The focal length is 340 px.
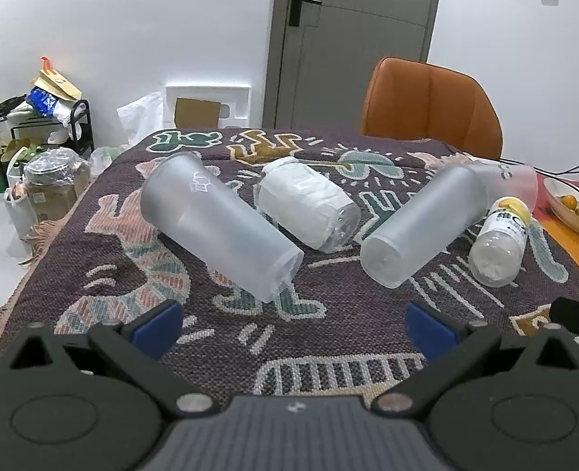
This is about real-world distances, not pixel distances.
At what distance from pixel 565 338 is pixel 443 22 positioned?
6.300ft

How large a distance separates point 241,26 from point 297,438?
179.1 centimetres

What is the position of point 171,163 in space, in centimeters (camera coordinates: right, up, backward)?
(-11.0, 6.6, -30.1)

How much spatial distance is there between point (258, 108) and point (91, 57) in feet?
3.232

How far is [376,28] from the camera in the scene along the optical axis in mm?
1532

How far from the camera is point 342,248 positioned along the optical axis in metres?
0.365

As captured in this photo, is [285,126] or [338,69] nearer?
[338,69]

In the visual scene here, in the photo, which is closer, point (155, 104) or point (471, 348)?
point (471, 348)

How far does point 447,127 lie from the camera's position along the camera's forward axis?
2.962 feet

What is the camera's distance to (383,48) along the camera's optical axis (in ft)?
5.261

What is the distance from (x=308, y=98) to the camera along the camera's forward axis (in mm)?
1736

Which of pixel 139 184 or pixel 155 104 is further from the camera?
pixel 155 104

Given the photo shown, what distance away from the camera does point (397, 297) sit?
0.314 metres

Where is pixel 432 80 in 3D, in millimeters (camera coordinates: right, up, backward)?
(418, 450, -865)

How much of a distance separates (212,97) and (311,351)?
166.1 centimetres

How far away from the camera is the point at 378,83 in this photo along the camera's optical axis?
798 mm

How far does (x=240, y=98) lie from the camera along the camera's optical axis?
5.497 feet

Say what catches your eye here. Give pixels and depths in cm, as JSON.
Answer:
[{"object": "frosted cup", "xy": [217, 231], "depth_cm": 28.4}, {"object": "patterned cloth", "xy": [335, 327], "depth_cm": 28.0}, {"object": "orange chair", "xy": [433, 107], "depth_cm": 88.6}]
